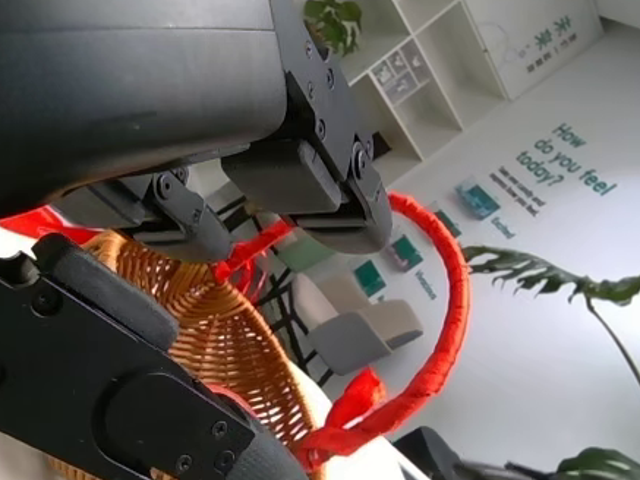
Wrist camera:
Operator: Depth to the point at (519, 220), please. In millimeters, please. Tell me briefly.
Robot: The point at (519, 220) appears at a camera distance of 3409 millimeters.
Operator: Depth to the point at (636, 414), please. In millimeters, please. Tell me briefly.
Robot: The point at (636, 414) appears at a camera distance of 2424 millimeters.
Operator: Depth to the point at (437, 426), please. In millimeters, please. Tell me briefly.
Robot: The point at (437, 426) appears at a camera distance of 2887 millimeters.
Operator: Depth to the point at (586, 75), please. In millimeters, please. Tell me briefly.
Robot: The point at (586, 75) appears at a camera distance of 3802 millimeters.
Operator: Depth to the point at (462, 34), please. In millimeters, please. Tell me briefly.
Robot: The point at (462, 34) appears at a camera distance of 3999 millimeters.
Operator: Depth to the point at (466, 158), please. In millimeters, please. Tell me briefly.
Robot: The point at (466, 158) appears at a camera distance of 3999 millimeters.
